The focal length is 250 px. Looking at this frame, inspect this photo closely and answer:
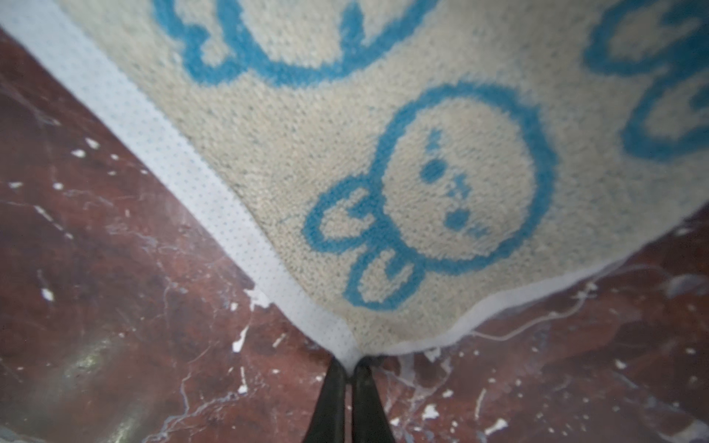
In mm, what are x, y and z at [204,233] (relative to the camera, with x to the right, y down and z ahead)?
(-46, 3, 82)

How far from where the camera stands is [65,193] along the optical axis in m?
0.080

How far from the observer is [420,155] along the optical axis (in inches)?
2.55

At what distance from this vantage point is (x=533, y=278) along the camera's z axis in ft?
0.245

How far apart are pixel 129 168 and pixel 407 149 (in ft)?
0.270

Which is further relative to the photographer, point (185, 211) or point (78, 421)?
point (78, 421)

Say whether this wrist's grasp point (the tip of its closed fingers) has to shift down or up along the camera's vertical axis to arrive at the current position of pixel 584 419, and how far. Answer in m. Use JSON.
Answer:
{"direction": "down", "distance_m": 0.022}

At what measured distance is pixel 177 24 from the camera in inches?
2.22

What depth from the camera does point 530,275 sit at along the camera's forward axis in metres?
0.074

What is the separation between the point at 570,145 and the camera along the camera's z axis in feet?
0.201

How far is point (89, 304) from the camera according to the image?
0.095m

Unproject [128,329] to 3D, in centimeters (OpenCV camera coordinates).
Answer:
(-8.5, 3.9, 9.8)

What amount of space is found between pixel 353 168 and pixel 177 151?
48 millimetres

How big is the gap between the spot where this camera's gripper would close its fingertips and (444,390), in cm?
4.2

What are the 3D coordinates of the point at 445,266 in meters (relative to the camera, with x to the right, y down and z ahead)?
(0.030, 0.012, 0.075)

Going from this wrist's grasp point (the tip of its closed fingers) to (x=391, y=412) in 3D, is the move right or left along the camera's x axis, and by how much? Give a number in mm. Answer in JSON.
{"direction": "right", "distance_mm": 21}

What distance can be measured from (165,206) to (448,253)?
8.9cm

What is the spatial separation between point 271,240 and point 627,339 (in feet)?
0.403

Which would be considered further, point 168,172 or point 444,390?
point 444,390

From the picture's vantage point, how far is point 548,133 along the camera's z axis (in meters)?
0.061

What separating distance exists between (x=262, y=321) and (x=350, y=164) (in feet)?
0.208

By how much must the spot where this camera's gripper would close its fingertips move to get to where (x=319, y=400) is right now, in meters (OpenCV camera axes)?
(-0.006, -0.004, -0.024)

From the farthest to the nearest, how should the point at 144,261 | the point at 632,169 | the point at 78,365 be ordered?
the point at 78,365 > the point at 144,261 > the point at 632,169

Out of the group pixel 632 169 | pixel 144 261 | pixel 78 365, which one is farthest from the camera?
pixel 78 365

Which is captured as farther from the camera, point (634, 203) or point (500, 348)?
point (500, 348)

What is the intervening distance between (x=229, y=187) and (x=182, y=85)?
2.5 cm

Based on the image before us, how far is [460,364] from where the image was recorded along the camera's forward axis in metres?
0.093
